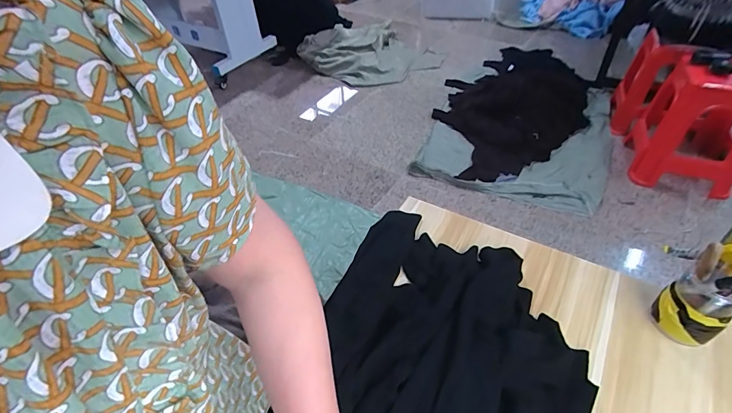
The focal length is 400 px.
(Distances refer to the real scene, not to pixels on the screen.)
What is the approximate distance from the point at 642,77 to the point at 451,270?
7.419 feet

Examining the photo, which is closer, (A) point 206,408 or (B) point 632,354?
(A) point 206,408

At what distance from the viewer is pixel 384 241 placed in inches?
28.83

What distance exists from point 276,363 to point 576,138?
7.416ft

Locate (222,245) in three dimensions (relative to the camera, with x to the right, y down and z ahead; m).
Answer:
(-0.094, 0.026, 0.266)

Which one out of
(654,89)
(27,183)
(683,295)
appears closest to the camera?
(27,183)

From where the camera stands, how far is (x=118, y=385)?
210 mm

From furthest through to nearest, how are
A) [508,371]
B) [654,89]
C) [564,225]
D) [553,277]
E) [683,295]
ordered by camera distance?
[654,89] → [564,225] → [553,277] → [683,295] → [508,371]

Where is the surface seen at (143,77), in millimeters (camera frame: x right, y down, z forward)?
(-102, -59, 189)

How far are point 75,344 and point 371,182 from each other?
182.3 centimetres

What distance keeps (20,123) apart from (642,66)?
2.711m

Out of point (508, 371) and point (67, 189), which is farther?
point (508, 371)

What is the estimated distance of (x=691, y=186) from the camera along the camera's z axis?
1823mm

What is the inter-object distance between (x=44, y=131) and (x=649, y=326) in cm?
74.7

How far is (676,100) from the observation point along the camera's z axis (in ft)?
5.961

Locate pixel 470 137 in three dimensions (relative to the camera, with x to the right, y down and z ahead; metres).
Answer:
(0.604, -0.395, 2.253)

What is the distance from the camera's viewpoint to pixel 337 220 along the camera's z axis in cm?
183.4

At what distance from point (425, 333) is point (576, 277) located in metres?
0.313

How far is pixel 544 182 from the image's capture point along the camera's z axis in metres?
1.910

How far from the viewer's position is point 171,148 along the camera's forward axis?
21.4 centimetres

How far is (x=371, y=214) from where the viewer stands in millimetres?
1841

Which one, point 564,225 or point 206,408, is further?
point 564,225

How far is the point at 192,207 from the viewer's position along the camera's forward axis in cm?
23.1
